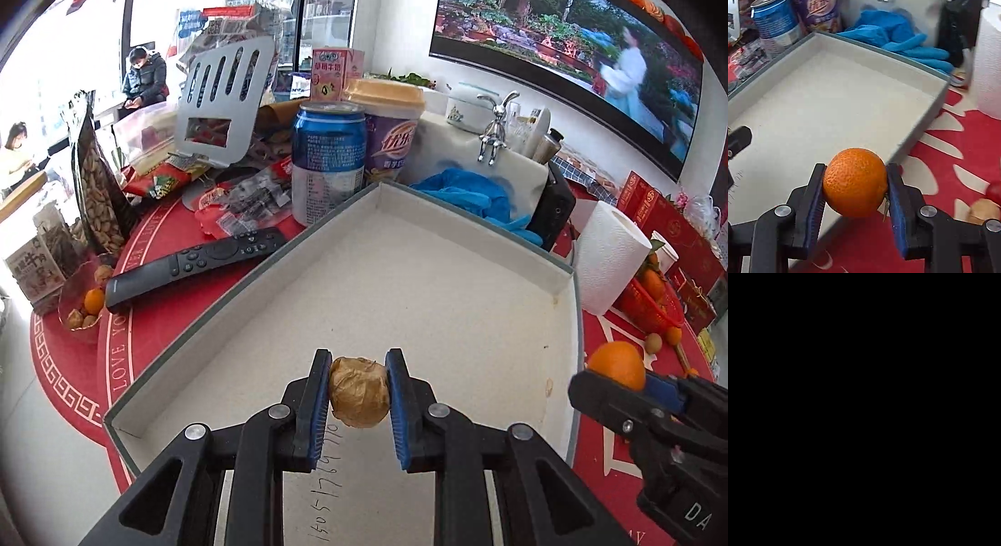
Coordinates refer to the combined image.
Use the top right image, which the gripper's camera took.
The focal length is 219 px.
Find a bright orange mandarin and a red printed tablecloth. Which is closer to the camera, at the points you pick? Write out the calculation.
Bright orange mandarin: pixel (856, 182), depth ≈ 9.7 cm
Red printed tablecloth: pixel (978, 172), depth ≈ 17.0 cm
Depths: 9.7 < 17.0
Closer: bright orange mandarin
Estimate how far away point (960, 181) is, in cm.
16.9
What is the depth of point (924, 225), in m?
0.071
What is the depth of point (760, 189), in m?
0.189
